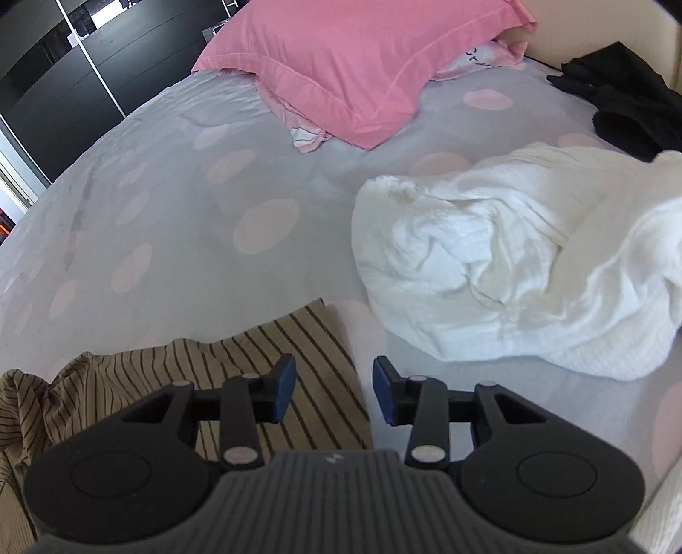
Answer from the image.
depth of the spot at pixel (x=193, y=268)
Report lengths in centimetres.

About 29.2 centimetres

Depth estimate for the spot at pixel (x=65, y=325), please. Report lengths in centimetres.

About 31.2 centimetres

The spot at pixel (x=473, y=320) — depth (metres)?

About 0.173 metres

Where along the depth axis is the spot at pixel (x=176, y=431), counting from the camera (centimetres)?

About 6.1 centimetres

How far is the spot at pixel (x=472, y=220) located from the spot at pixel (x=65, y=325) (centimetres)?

About 48.0 centimetres

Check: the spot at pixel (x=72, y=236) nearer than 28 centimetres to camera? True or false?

False

